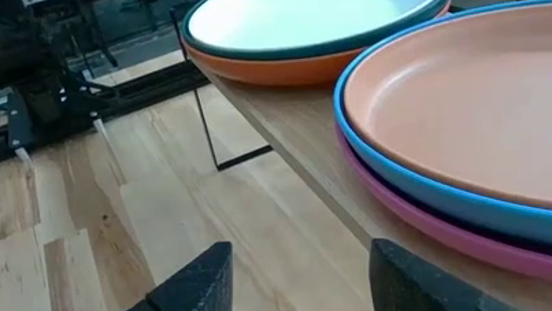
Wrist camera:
<question>Quick one: depth of the spot at pixel (104, 58), in centimetres?</question>
<answer>316.0 cm</answer>
<question>What's the range from the camera to the light blue plate at (471, 196), in centimetres?</question>
<answer>13.2 cm</answer>
<question>Is the spot at pixel (407, 267) or is the spot at pixel (548, 191) the farther one from the camera?</question>
<answer>the spot at pixel (548, 191)</answer>
<question>Based on this photo, what's the distance between the light blue plate at (471, 196) and the spot at pixel (548, 191), in centimetres?</question>
<answer>5.8 cm</answer>
<question>Along the viewing direction, how far away is the spot at pixel (115, 7), in centimetres?</question>
<answer>354.7 cm</answer>
